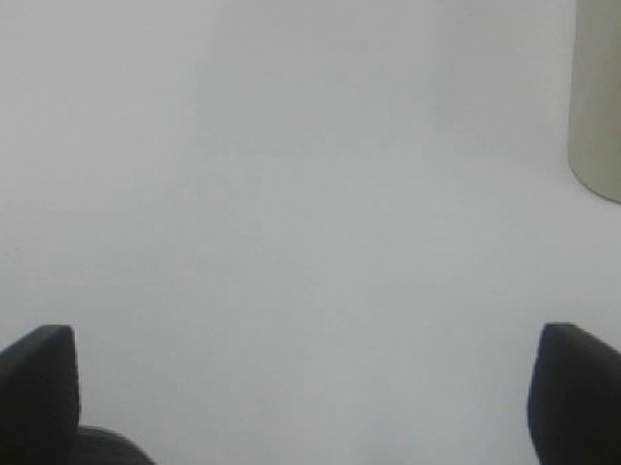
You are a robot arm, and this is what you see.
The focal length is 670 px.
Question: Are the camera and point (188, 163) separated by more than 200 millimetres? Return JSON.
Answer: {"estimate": true}

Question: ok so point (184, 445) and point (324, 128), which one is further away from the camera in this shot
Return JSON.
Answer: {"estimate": "point (324, 128)"}

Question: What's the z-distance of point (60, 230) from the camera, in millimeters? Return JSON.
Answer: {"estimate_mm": 384}

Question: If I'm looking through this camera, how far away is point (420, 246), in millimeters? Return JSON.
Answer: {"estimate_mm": 379}

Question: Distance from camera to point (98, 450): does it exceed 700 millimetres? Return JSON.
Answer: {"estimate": false}

